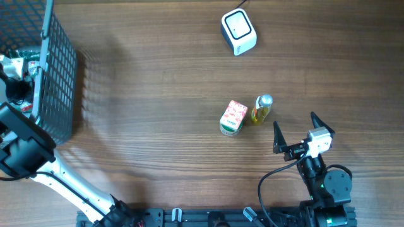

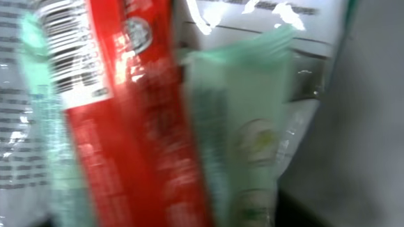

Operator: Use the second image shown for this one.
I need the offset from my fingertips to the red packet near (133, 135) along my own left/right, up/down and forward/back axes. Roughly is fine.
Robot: 12mm to the left, 42mm up, 17mm back
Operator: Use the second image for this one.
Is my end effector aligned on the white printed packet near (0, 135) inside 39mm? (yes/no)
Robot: no
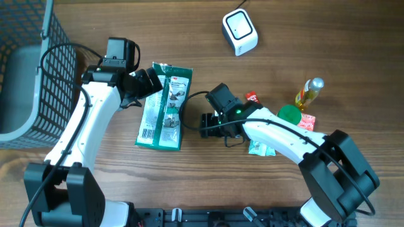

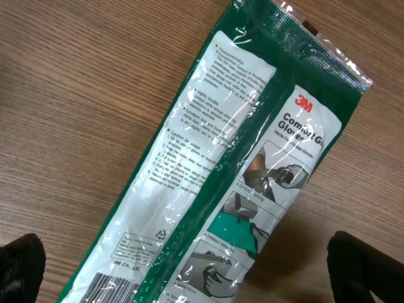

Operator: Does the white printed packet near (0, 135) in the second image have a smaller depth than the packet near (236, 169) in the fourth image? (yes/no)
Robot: yes
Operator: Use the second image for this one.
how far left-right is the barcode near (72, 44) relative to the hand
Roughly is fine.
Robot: 28mm to the left
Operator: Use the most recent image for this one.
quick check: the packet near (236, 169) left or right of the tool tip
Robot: right
